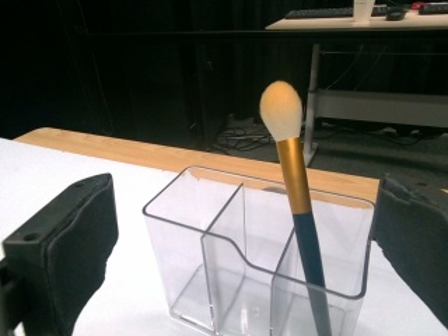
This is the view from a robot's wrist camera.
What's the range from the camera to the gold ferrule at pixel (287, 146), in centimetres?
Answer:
roughly 18.3 cm
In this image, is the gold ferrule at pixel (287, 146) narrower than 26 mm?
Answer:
yes
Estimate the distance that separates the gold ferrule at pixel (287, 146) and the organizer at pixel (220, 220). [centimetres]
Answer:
roughly 6.1 cm
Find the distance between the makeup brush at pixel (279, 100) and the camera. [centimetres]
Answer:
roughly 18.0 cm
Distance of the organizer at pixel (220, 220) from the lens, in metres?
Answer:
roughly 0.185 m
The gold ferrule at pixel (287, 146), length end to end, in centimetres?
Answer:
roughly 4.4 cm
